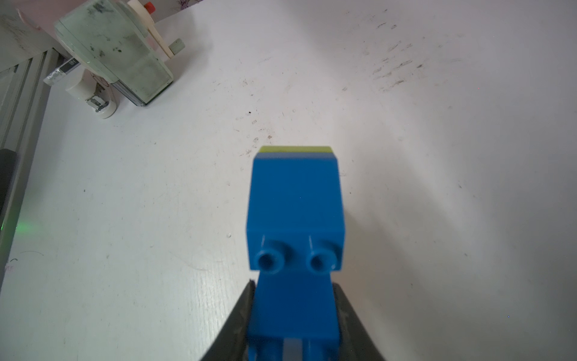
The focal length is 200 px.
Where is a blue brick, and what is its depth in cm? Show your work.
Position in the image: (294, 199)
Edges: (248, 253), (342, 253)
Size in the image = 342 − 248 = 94 px
True size ≈ 3.3 cm
Depth = focal length × true size / size in the image = 200 × 3.3 / 94 = 7.0 cm
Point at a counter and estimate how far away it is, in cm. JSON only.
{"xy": [436, 156], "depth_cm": 17.0}
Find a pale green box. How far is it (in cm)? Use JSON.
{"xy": [115, 53], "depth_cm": 21.6}
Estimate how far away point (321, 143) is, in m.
0.194
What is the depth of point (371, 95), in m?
0.204
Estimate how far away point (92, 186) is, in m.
0.231
